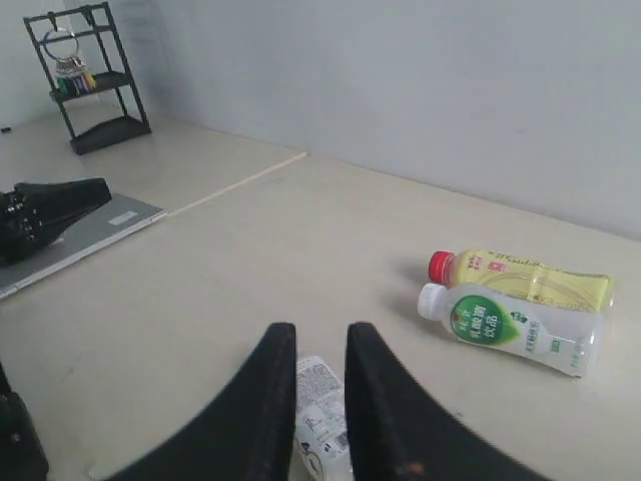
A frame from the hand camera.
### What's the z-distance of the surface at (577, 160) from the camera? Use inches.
28 in

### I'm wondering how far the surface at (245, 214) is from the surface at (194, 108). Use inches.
26 in

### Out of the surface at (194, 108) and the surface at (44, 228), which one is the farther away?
the surface at (194, 108)

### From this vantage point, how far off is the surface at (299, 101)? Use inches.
43 in

